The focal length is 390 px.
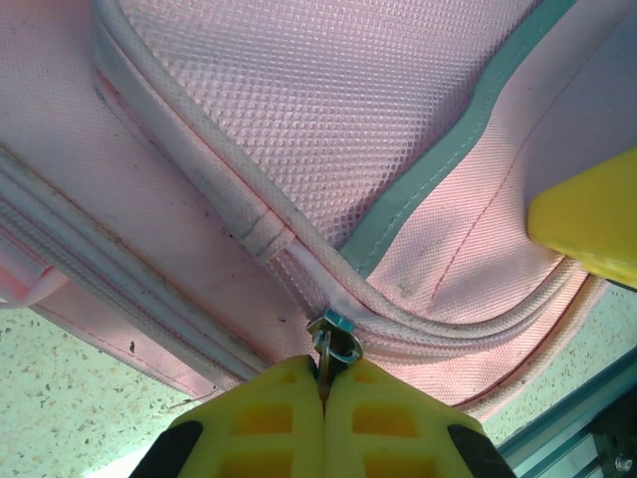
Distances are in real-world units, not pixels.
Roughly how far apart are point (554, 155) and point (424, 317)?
82 millimetres

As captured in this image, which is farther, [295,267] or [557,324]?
[557,324]

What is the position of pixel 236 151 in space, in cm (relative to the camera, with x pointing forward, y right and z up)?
(7.4, -1.6, 1.6)

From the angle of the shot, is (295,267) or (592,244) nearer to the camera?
(295,267)

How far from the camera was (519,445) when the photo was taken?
28.7 centimetres

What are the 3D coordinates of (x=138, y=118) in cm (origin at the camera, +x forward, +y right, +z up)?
(7.4, -3.5, 2.3)

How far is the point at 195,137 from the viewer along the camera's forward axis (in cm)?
7.2

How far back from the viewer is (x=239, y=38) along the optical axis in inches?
3.10

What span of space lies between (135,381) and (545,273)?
0.617 ft

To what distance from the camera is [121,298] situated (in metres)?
0.077

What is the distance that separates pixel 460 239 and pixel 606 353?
32.5 cm

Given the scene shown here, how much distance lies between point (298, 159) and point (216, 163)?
0.056ft

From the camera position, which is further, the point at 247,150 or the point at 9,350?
the point at 9,350

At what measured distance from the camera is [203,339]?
82 mm

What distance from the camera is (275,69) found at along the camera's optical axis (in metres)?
0.081

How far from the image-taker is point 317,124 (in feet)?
0.272

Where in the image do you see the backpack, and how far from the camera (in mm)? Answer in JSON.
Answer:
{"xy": [328, 110], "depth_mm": 85}

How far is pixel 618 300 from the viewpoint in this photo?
0.337 meters
